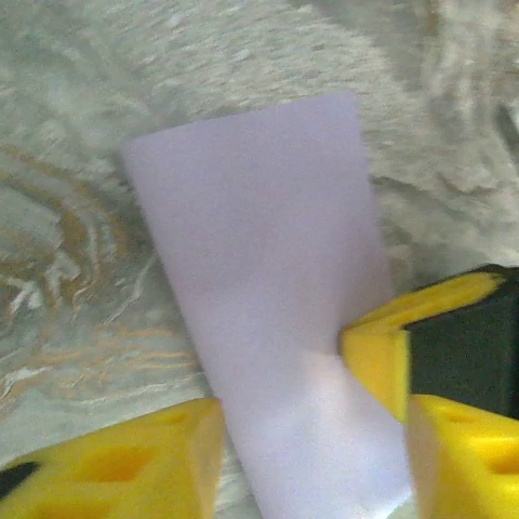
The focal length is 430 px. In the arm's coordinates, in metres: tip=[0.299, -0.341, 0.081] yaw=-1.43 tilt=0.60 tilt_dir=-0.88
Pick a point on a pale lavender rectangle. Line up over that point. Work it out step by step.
Pale lavender rectangle: pixel (268, 260)
Going straight down, the gripper lands at: (217, 337)
Error right in the picture ≈ 0.020 m
Error up in the picture ≈ 0.025 m
Picture right, in the arm's axes = (cos(yaw), sin(yaw)) = (cos(-1.43), sin(-1.43)) = (0.140, -0.990)
Picture up, in the arm's axes = (-sin(yaw), cos(yaw)) = (0.990, 0.140)
Move = error right × picture right + error up × picture up = 0.020 × (0.140, -0.990) + 0.025 × (0.990, 0.140) = (0.028, -0.016) m
Goal = tip + move = (0.299, -0.341) + (0.028, -0.016) = (0.327, -0.357) m
Length of the move = √(0.028² + (-0.016)²) = 0.032 m
Lined up already (within 0.02 m)? 0.032 ≥ 0.02, so no
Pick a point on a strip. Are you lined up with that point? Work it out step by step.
Strip: pixel (311, 416)
Going straight down, the gripper lands at: (217, 337)
Error right in the picture ≈ 0.040 m
Error up in the picture ≈ -0.042 m
Picture right, in the arm's axes = (cos(yaw), sin(yaw)) = (cos(-1.43), sin(-1.43)) = (0.140, -0.990)
Picture up, in the arm's axes = (-sin(yaw), cos(yaw)) = (0.990, 0.140)
Move = error right × picture right + error up × picture up = 0.040 × (0.140, -0.990) + (-0.042) × (0.990, 0.140) = (-0.036, -0.045) m
Goal = tip + move = (0.299, -0.341) + (-0.036, -0.045) = (0.263, -0.386) m
Length of the move = √((-0.036)² + (-0.045)²) = 0.058 m
Lined up (within 0.02 m)? 0.058 ≥ 0.02, so no
